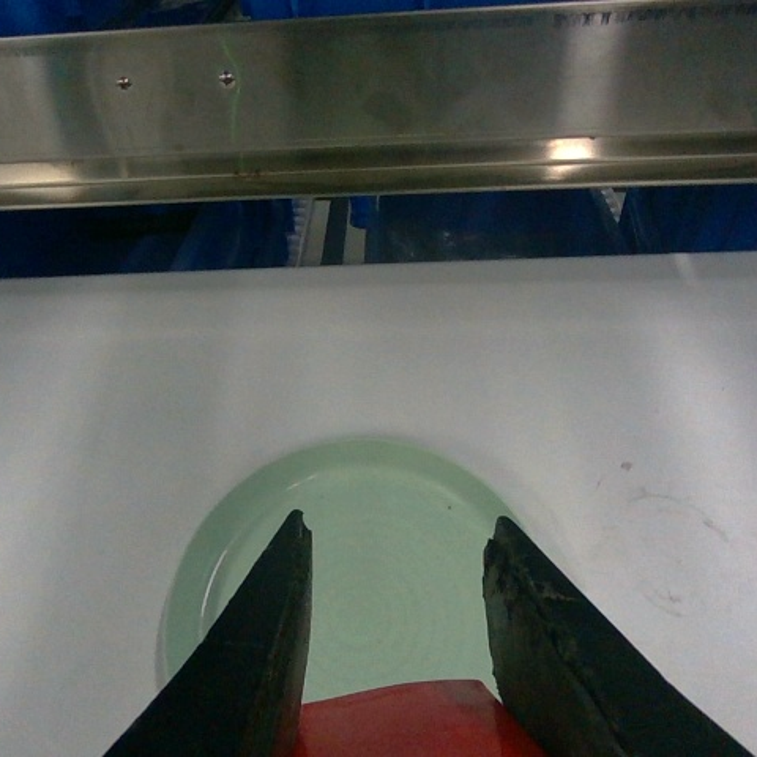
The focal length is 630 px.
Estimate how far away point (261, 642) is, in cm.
7.1
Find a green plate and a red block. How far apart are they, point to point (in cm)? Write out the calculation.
Green plate: pixel (369, 554), depth ≈ 32.9 cm
Red block: pixel (402, 721), depth ≈ 8.2 cm
Difference across the image ≈ 4.2 cm
Depth difference = 32.9 - 8.2 = 24.7 cm
Straight-line distance = sqrt(difference across the image^2 + depth difference^2) = sqrt(4.2^2 + 24.7^2) = 25.1 cm
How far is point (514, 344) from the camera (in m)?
0.41
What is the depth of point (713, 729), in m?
0.06
